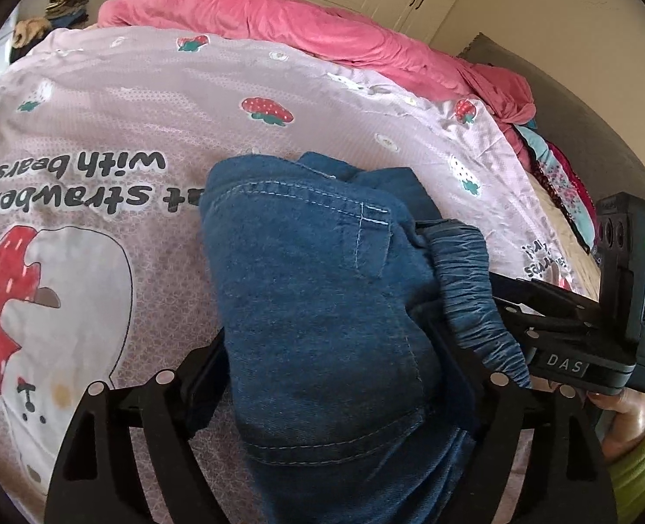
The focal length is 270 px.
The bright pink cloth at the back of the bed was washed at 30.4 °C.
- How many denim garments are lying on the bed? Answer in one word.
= One
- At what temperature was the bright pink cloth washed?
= 30.4 °C
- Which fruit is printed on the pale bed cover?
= Red strawberries
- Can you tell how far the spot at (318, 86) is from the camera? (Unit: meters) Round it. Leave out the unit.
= 0.34
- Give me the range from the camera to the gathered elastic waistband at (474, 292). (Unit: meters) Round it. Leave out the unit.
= 0.10
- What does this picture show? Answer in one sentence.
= A folded blue denim garment lies on a bed with a pale pink printed cover, between the black jaws of a gripper, with a bright pink cloth behind it.
